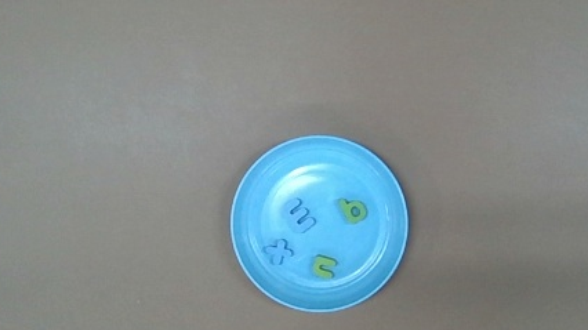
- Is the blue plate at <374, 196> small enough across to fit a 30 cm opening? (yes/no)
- Yes
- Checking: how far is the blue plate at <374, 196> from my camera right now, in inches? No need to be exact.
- I'd estimate 24 in.
